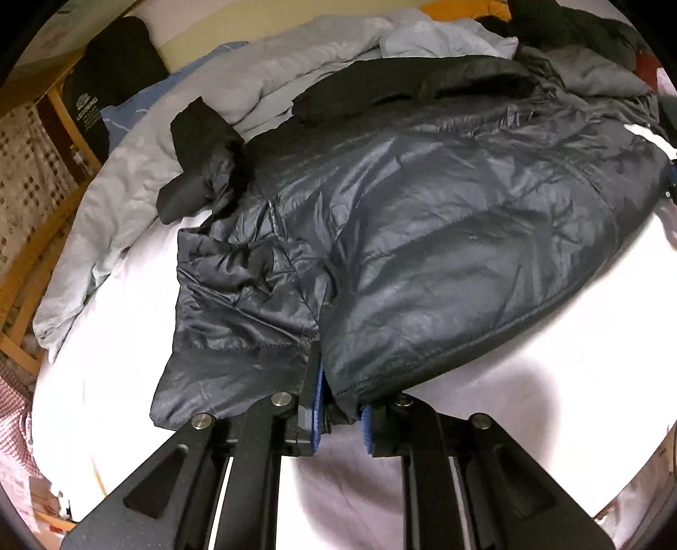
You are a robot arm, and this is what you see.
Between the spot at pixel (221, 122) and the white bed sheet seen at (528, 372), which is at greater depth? The spot at pixel (221, 122), I'd say.
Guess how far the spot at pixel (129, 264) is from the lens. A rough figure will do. Maybe 35 cm.
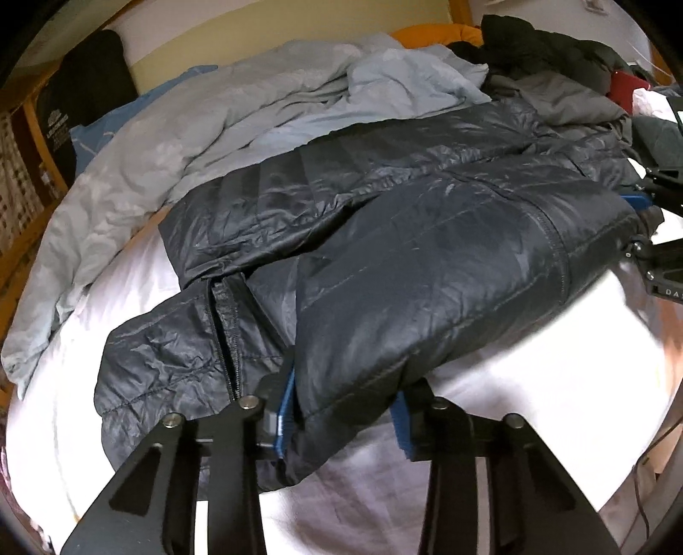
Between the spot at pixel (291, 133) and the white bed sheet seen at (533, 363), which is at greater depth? The spot at pixel (291, 133), I'd say.
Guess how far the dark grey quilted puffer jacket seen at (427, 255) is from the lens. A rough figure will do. Maybe 10 cm.
